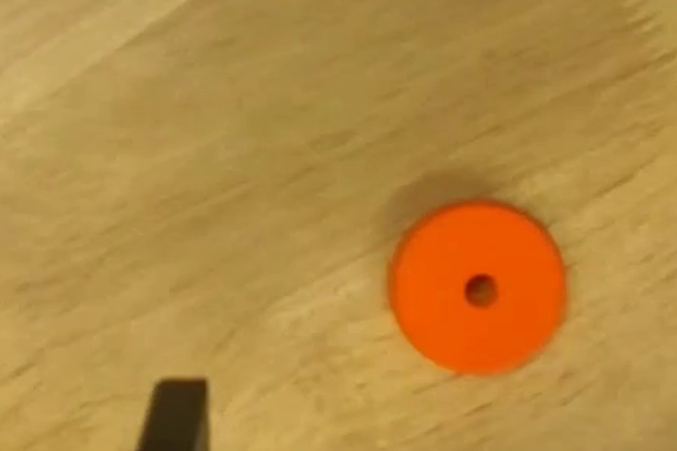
Operator: how wide would u say the orange disc is
Robot: 3.7 cm
Operator: What's the depth to the orange disc?
Robot: 23.6 cm
